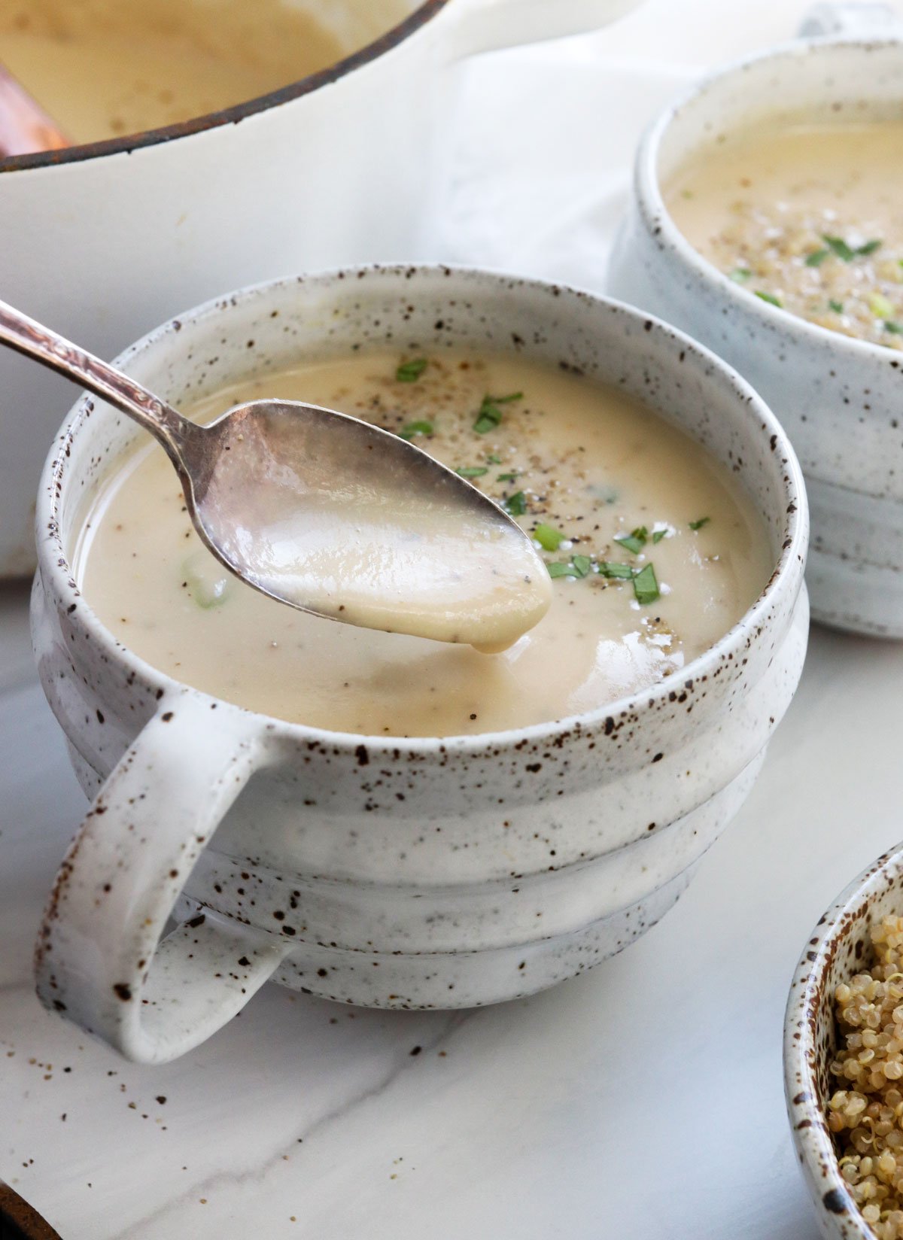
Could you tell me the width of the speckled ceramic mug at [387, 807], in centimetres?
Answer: My estimate is 11.6 centimetres.
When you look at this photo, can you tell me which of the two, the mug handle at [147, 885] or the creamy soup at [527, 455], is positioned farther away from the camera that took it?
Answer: Probably the creamy soup.
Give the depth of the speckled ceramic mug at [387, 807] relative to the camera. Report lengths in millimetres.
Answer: Depth: 315 millimetres.
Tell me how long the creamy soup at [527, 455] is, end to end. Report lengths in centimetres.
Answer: About 11.7 centimetres, I think.
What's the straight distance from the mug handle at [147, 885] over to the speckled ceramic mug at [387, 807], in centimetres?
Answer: 4.0 centimetres
